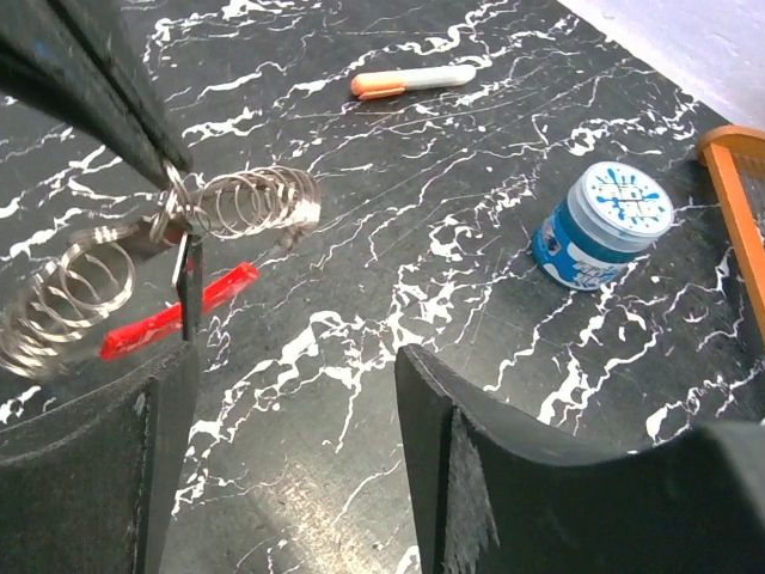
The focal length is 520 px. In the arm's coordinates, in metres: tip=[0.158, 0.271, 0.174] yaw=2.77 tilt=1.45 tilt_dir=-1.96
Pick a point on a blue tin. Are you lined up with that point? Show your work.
Blue tin: pixel (611, 218)
Spot straight below the gripper: (268, 484)
Gap right in the image ≈ 0.206 m
Gap up in the image ≈ 0.149 m
Image right, in the arm's axes = (cos(yaw), sin(yaw)) = (cos(2.77), sin(2.77)) = (-0.932, 0.363)
Image up, in the arm's axes = (-sin(yaw), cos(yaw)) = (-0.363, -0.932)
Move = gap right × image right + gap up × image up = 0.206 × (-0.932, 0.363) + 0.149 × (-0.363, -0.932) = (-0.246, -0.064) m
New position = tip + move = (0.158, 0.271) + (-0.246, -0.064) = (-0.088, 0.207) m
Distance to move = √((-0.246)² + (-0.064)²) = 0.254 m
Lined up (within 0.02 m)? 0.254 ≥ 0.02, so no
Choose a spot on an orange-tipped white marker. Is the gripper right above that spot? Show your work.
Orange-tipped white marker: pixel (375, 84)
Spot straight below the gripper: (268, 484)
Gap right in the image ≈ 0.075 m
Gap up in the image ≈ 0.321 m
Image right, in the arm's axes = (cos(yaw), sin(yaw)) = (cos(2.77), sin(2.77)) = (-0.932, 0.363)
Image up, in the arm's axes = (-sin(yaw), cos(yaw)) = (-0.363, -0.932)
Move = gap right × image right + gap up × image up = 0.075 × (-0.932, 0.363) + 0.321 × (-0.363, -0.932) = (-0.186, -0.272) m
New position = tip + move = (0.158, 0.271) + (-0.186, -0.272) = (-0.028, -0.001) m
Distance to move = √((-0.186)² + (-0.272)²) = 0.330 m
Lined up (within 0.02 m)? 0.330 ≥ 0.02, so no
